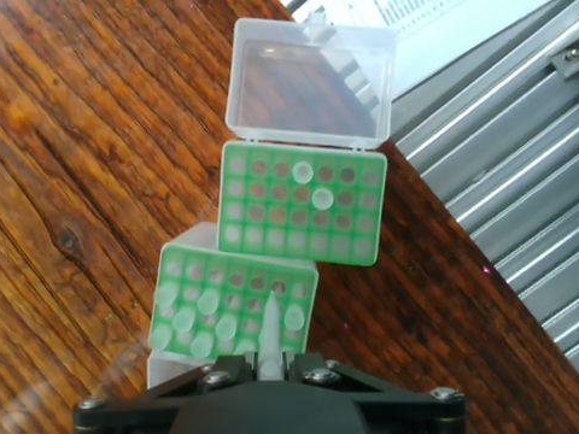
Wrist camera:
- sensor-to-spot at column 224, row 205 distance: 16.4 inches.
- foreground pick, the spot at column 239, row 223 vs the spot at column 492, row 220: The spot at column 239, row 223.
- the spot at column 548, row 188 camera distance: 21.3 inches.
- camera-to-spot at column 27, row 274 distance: 22.5 inches.
